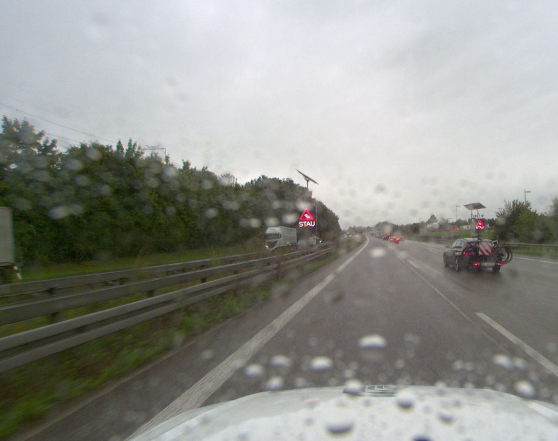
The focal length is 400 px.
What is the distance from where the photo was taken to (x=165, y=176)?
199ft

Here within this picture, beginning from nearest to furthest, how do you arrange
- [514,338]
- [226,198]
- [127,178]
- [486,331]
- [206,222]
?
[514,338]
[486,331]
[127,178]
[206,222]
[226,198]

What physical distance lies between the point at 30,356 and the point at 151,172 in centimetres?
5463

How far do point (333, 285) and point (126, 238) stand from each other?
38261mm

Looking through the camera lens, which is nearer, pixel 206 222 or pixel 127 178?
pixel 127 178

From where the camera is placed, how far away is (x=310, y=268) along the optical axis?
17.6 metres

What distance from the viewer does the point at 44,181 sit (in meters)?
39.7

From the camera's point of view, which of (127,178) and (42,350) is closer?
(42,350)

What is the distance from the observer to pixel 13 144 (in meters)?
40.4

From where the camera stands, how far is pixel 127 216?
49758mm

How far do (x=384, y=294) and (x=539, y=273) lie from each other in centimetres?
852

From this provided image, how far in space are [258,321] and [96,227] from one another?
37762mm

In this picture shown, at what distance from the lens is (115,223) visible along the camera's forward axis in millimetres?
45420

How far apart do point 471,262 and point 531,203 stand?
137ft

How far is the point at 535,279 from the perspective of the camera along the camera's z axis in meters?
11.9

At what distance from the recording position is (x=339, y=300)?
968cm

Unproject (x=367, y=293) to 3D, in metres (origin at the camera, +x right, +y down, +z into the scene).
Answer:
(2.51, 2.00, 10.75)

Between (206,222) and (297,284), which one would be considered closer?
(297,284)

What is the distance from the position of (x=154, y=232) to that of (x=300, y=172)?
2798cm

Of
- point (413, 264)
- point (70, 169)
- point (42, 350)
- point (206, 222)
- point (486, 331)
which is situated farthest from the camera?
point (206, 222)

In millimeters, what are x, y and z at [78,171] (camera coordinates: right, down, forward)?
(-19155, -4715, 45892)

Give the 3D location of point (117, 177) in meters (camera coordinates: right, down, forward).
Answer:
(-18.36, -4.92, 53.68)

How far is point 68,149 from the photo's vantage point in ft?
167
